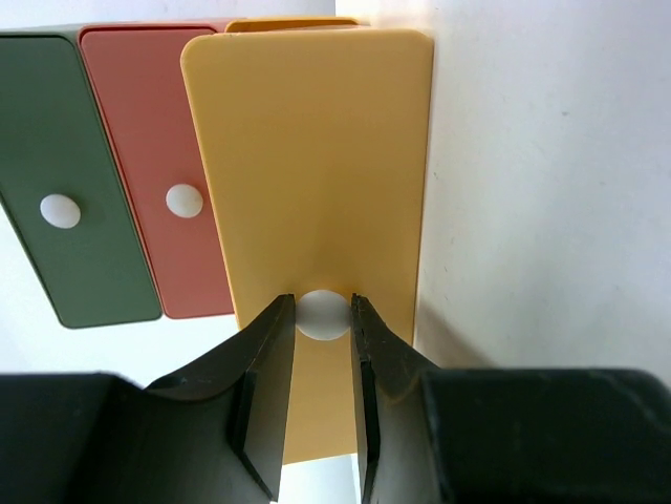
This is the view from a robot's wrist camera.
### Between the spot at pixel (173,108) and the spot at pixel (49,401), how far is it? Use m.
0.223 m

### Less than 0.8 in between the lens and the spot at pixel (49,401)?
no

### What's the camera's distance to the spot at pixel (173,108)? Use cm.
22.4 cm

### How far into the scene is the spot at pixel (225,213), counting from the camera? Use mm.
132 mm

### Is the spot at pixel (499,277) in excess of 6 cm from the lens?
yes

